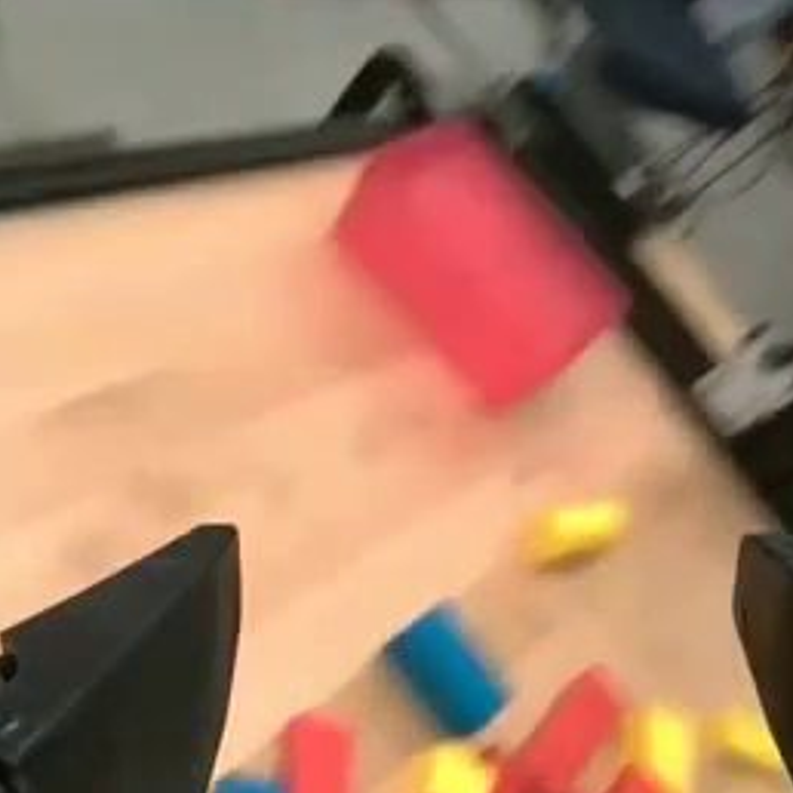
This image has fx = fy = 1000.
Which would less easily pass through a narrow gap, the red block located at (410, 219) or the blue block located at (431, 650)?
Answer:
The red block
Suppose the gripper picks items starting from the bottom of the frame and working up. Which of the red block located at (410, 219) or the blue block located at (431, 650) does it pick second?
Answer:
The red block
If a gripper is opened to exactly fit the blue block located at (431, 650) and then used on the red block located at (410, 219), would the opening be too narrow or too wide?
Answer:
Too narrow
